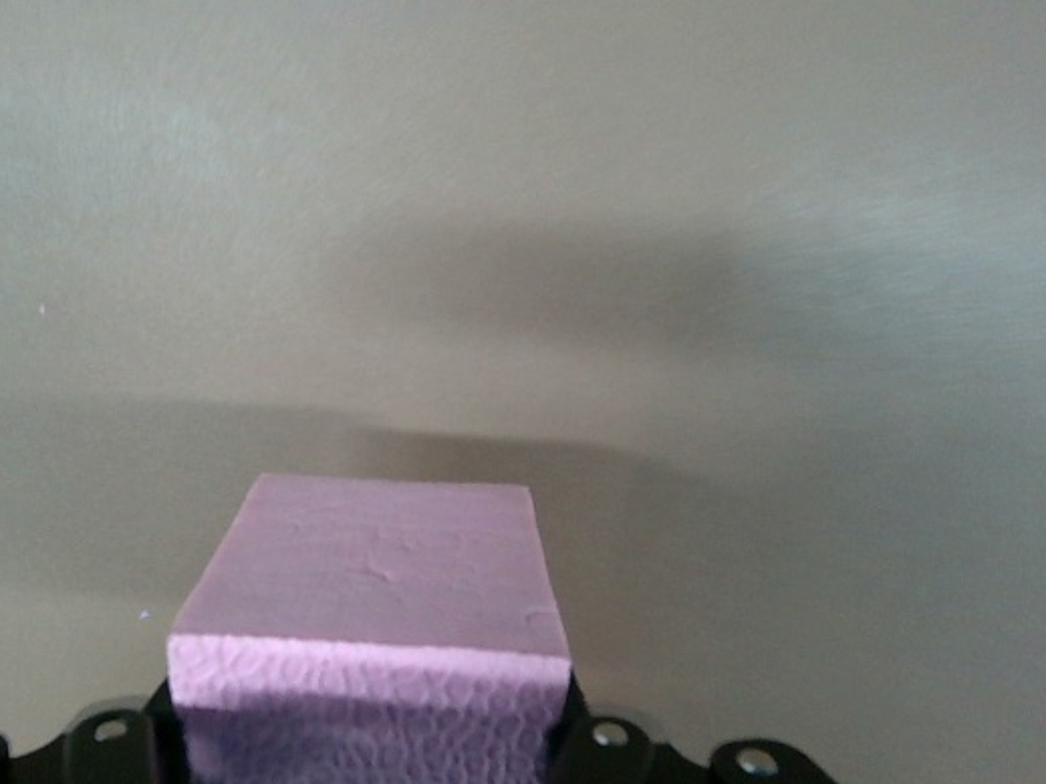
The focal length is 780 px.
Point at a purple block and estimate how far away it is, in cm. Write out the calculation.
Position in the image: (371, 666)
Opposite edges: (170, 669), (569, 669)
Size in pixels = 569 - 170 = 399 px
Physical size ≈ 6.1 cm
Distance = focal length * physical size / size in pixels = 780 * 6.1 / 399 = 11.9 cm
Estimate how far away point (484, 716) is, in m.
0.12
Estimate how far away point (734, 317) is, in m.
0.23
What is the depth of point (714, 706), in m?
0.26
